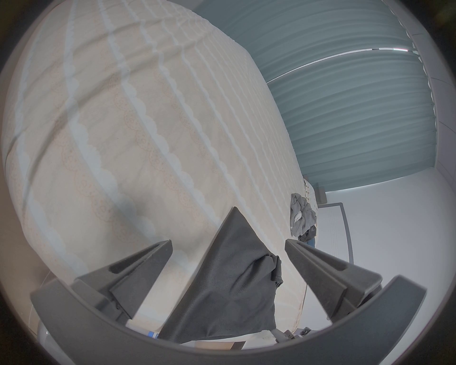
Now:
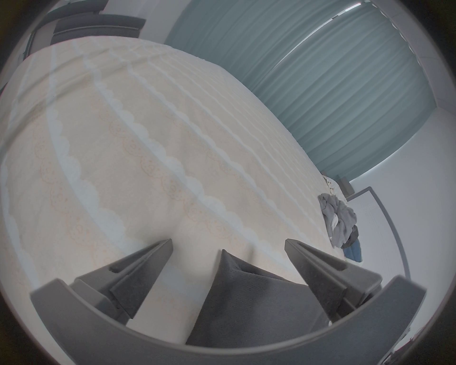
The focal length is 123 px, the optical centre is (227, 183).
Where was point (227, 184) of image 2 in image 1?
[237, 169]
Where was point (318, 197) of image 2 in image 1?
[291, 194]
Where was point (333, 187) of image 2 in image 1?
[309, 191]
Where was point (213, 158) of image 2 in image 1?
[232, 151]
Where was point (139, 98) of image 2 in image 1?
[193, 93]
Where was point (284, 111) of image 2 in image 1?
[290, 111]
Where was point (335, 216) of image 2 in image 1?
[299, 212]
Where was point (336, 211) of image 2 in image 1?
[301, 210]
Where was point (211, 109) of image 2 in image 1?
[235, 109]
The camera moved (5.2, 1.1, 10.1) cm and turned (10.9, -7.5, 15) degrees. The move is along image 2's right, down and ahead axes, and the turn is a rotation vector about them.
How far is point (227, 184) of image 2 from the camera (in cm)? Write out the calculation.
In image 1: (237, 169)
Lens distortion: small
Corrected for the turn = (237, 169) rotated by (-10.9, 7.5, -15) degrees = (252, 188)
Shift in x = 252 − 227 = 25 px
Pixels from centre = 252 − 227 = 25 px
Depth = (focal length × move right − pixels from centre × move ahead) / shift = (123 × 5.2 − 25 × 10.1) / 25 = (639.6 − 252.5) / 25 = 387.1 / 25 = 15.5 cm
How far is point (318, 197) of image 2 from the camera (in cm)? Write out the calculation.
In image 1: (291, 194)
Lens distortion: too large to triangulate
Estimated depth ≈ 46.3 cm
